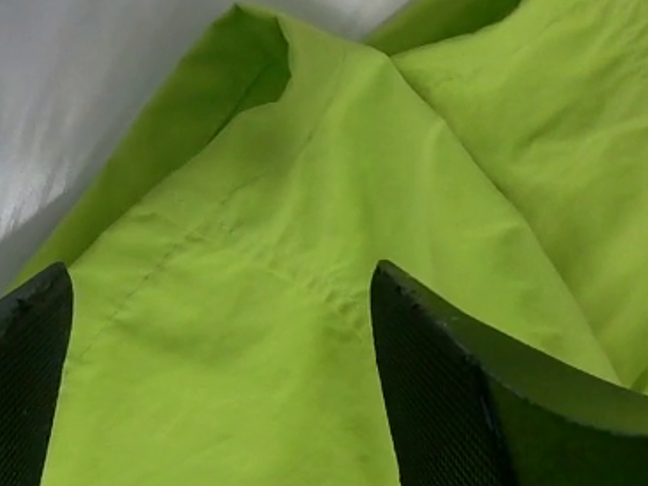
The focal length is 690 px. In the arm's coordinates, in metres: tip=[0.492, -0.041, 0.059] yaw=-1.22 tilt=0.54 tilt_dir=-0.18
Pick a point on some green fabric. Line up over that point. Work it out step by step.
Green fabric: at (532, 142)
Spot straight below the gripper: (173, 195)
Gap right in the image ≈ 0.119 m
Gap up in the image ≈ 0.001 m
Image right, in the arm's axes = (cos(yaw), sin(yaw)) = (cos(-1.22), sin(-1.22)) = (0.344, -0.939)
Image up, in the arm's axes = (-sin(yaw), cos(yaw)) = (0.939, 0.344)
Move = gap right × image right + gap up × image up = 0.119 × (0.344, -0.939) + 0.001 × (0.939, 0.344) = (0.042, -0.111) m
Target = tip + move = (0.492, -0.041) + (0.042, -0.111) = (0.534, -0.152) m
Distance to move = √(0.042² + (-0.111)²) = 0.119 m
Lined up before the move (within 0.02 m)? 0.119 ≥ 0.02, so no
